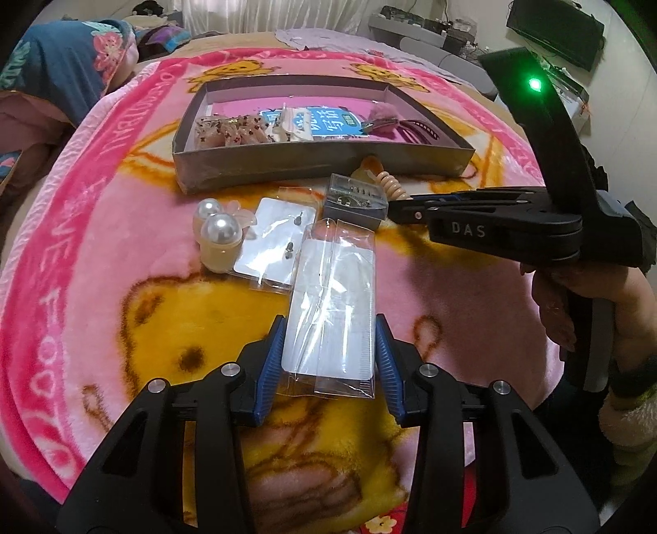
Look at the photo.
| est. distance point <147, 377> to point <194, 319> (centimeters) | 4.5 |
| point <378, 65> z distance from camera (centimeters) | 58.8 |
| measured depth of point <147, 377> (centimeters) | 9.8 |
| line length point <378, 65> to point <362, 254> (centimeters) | 75.9 |
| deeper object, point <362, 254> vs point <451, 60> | point <451, 60> |
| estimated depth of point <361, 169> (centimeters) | 20.8 |
